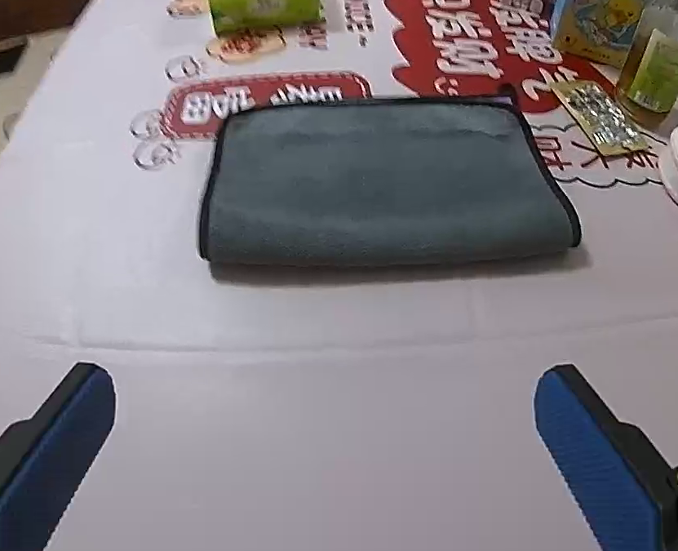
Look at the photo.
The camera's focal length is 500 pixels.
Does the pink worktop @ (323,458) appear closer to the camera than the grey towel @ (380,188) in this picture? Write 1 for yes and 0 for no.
1
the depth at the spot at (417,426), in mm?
322
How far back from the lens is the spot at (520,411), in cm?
33
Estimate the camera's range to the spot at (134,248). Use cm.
39
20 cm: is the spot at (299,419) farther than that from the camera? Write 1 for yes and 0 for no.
1
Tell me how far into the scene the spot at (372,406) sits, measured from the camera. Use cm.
33
